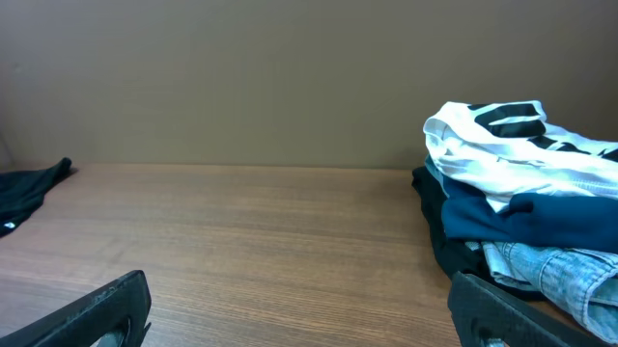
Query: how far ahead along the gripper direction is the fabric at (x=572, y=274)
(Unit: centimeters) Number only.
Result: 13.1
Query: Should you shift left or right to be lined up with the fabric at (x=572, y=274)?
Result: right
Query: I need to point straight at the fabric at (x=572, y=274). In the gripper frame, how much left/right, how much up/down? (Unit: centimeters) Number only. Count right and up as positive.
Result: (22.2, -11.4)
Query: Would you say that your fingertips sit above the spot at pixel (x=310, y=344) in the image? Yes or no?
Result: yes
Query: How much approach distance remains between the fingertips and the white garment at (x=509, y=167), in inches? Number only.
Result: 9.1
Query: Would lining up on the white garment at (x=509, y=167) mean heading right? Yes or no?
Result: yes
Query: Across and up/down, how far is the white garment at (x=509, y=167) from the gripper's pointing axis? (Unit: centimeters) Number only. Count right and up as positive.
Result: (21.3, -6.0)
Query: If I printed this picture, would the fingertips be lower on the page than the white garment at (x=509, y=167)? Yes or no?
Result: yes
